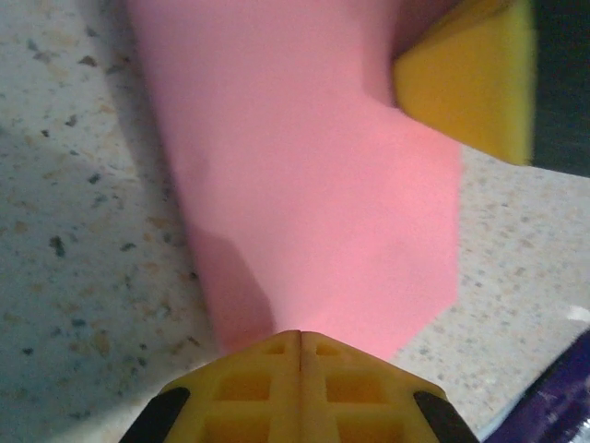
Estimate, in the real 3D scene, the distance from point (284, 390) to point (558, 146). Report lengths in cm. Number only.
8
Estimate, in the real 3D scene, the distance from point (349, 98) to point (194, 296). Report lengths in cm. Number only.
7
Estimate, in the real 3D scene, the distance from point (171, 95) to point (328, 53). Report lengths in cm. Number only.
4
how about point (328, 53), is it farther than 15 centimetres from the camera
no
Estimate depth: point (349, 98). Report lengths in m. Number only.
0.10
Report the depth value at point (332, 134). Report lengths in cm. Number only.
10
